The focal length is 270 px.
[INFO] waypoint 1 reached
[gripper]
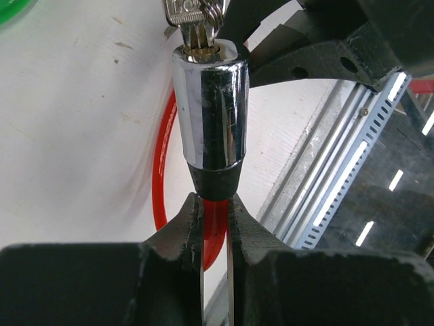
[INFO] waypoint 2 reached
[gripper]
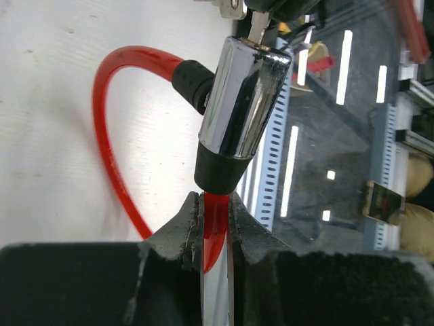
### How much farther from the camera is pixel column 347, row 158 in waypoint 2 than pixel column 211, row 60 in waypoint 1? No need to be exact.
18 inches

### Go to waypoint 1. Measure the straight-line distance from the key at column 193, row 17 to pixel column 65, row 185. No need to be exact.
~10 inches

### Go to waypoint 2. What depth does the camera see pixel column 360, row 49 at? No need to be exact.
~22 inches

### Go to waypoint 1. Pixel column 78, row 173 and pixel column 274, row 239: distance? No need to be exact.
~10 inches

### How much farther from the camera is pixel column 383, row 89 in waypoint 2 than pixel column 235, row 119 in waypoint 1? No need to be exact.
20 inches

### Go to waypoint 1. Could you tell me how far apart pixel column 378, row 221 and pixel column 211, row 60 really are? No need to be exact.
~19 inches

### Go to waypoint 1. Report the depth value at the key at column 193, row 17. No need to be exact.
~3 inches

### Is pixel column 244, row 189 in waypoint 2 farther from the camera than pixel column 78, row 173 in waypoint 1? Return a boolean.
true

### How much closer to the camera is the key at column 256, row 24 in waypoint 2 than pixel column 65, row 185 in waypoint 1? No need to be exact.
7 inches

